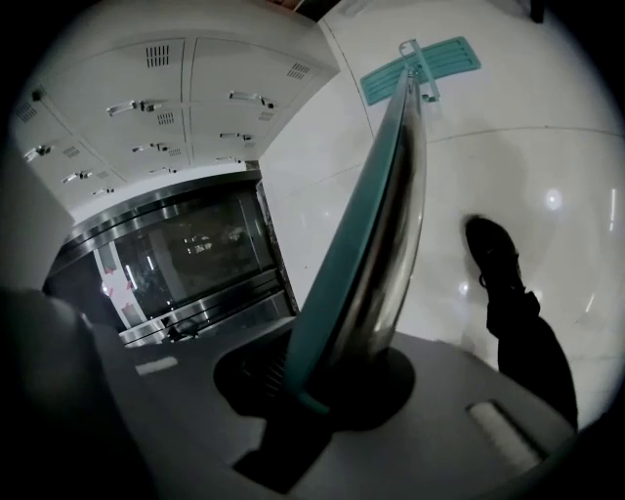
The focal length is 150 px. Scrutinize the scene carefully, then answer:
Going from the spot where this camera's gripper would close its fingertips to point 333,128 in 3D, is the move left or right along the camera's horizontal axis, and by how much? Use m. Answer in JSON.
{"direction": "right", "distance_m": 0.074}

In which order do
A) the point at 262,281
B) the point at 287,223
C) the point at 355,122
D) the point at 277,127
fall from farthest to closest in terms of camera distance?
the point at 262,281 → the point at 287,223 → the point at 277,127 → the point at 355,122

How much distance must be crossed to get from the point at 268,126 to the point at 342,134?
1.356ft

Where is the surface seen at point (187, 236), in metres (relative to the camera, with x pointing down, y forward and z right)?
(-0.078, 0.874, -0.914)

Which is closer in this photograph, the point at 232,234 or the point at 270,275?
the point at 232,234

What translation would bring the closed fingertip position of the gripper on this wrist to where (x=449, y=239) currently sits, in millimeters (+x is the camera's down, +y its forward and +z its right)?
(-72, 179, 338)

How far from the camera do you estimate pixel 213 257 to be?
99.2cm

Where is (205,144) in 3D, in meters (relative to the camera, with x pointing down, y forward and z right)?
(-0.512, 0.540, -0.538)

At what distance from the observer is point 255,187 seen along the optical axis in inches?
44.00

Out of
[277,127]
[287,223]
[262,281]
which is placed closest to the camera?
[277,127]

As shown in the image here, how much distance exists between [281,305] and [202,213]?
100.2 centimetres

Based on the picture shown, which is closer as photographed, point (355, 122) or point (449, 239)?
point (449, 239)

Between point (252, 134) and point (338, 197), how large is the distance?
0.569 m

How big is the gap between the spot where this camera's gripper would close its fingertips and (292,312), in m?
1.392

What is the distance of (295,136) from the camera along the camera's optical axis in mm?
592

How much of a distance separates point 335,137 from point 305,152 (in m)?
0.182

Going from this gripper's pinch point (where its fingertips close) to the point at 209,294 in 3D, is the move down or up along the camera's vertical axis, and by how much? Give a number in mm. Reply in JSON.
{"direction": "down", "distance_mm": 306}

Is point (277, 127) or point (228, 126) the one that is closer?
point (228, 126)

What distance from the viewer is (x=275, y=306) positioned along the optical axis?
4.077 feet

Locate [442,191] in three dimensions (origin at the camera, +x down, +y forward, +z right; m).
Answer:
(-0.130, 0.268, 0.300)

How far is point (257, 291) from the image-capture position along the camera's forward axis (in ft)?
3.940

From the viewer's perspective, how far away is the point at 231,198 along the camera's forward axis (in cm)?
102.5

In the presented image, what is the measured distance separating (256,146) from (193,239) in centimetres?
77.7

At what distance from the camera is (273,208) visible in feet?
3.210

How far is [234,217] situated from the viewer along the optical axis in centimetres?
106.6

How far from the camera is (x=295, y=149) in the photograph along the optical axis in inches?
24.50

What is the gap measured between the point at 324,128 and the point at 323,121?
1.12 inches
